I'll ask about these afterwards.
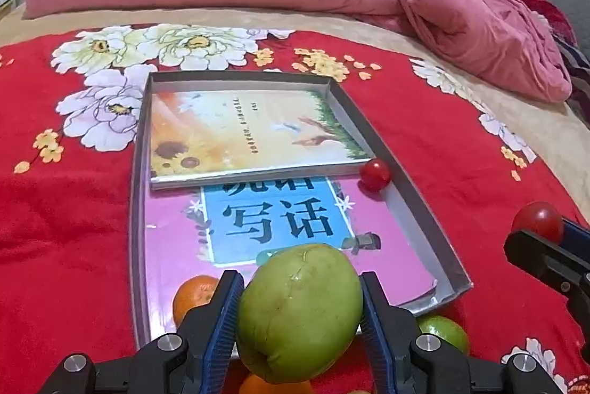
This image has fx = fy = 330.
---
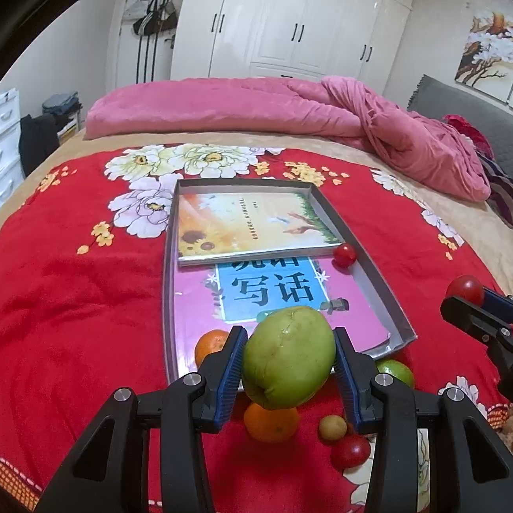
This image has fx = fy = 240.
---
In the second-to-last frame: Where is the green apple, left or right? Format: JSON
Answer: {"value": "right"}
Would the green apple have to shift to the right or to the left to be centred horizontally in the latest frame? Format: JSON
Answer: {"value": "left"}
